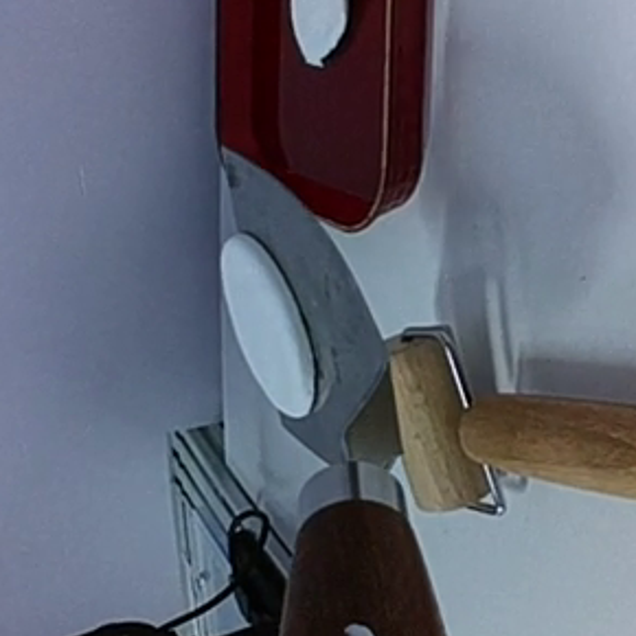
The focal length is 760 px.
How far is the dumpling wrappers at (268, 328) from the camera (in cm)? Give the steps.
Actual size ≈ 5.2 cm
Endpoints: (233, 237), (303, 415)
Apparent size = √((303 − 233)² + (415 − 237)²) = 191 px
Depth = focal length × actual size / apparent size = 760 × 5.2 / 191 = 20.7 cm
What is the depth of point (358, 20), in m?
0.29
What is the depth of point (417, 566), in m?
0.11
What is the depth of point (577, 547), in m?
0.24
